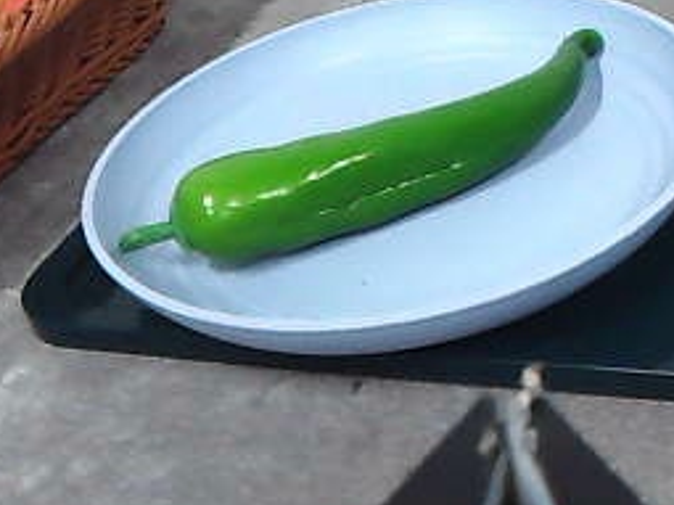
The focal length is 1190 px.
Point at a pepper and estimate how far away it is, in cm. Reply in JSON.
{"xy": [363, 167], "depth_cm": 35.8}
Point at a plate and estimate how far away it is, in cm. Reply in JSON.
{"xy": [638, 133], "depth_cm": 38.1}
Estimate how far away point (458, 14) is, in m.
0.44
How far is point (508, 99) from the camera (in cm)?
38.2
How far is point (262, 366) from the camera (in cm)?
34.0
